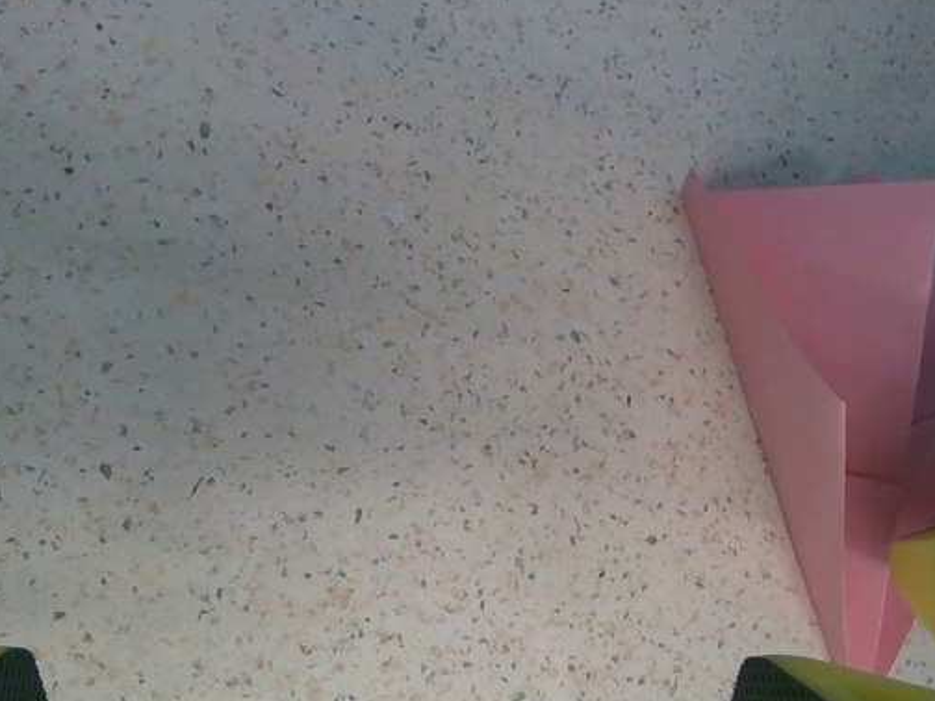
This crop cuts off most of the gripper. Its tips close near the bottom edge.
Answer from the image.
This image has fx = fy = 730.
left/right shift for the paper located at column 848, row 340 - 6.6in to the right
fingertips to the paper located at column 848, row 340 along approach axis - 7.2in
